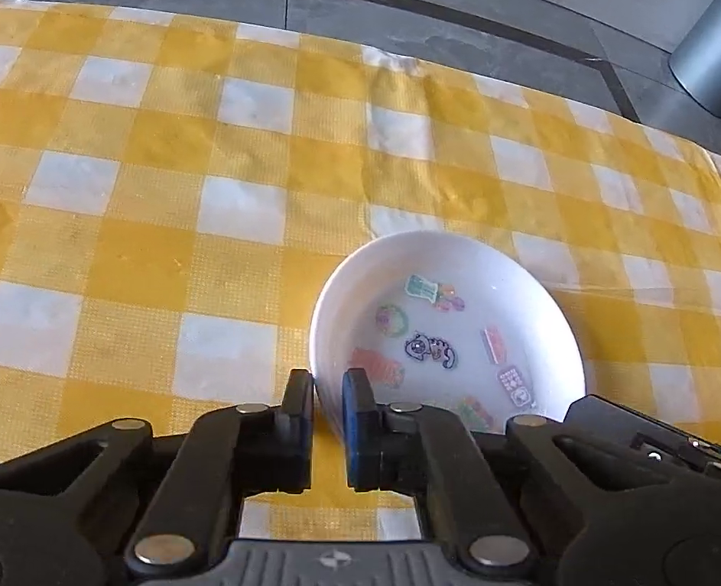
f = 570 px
1. What's the spatial distance between the shallow white bowl at column 445, row 326 and the spot at pixel column 415, row 524? Reply in plain English.
The distance is about 2.6 inches.
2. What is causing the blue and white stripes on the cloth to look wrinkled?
The cloth isn't blue and white striped; it has a yellow and white checked pattern.
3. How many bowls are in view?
Just one.
4. distance camera the spot at pixel column 319, row 466
Reply in plain English.
About 6.4 inches from the camera.
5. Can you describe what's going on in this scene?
A black two-fingered gripper is reaching over a round white dish decorated with small colourful pictures. The dish rests on a yellow and white checked cloth, with grey tiles visible beyond the edge.
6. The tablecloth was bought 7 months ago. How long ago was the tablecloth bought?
The tablecloth was bought 7 months ago.
